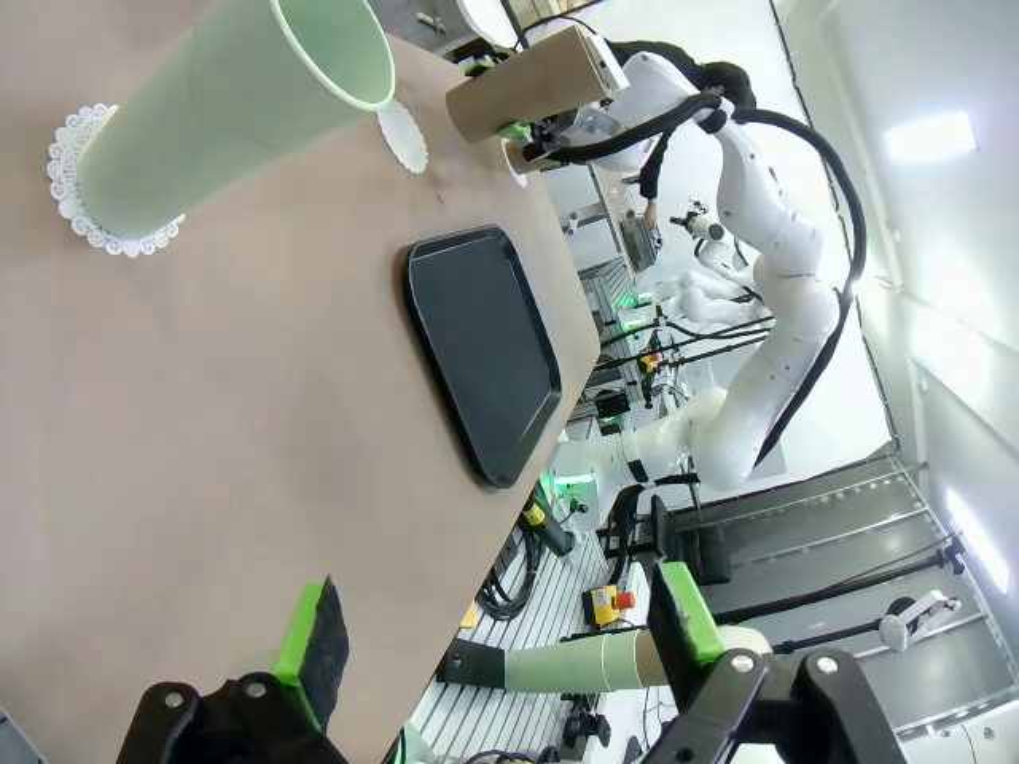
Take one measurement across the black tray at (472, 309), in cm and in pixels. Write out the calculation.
True span ≈ 28.6 cm
Edge pixels: (445, 236), (529, 456)
Apparent span = √((529 − 445)² + (456 − 236)²) = 235 px
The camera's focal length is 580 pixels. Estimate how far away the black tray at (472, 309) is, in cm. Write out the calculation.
Depth = focal length × true span / apparent span = 580 × 28.6 / 235 = 70.6 cm
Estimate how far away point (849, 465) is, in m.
3.572
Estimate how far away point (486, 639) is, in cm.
78.9
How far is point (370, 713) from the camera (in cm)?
32.3
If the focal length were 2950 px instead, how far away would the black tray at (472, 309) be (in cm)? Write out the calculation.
Depth = focal length × true span / apparent span = 2950 × 28.6 / 235 = 359.0 cm
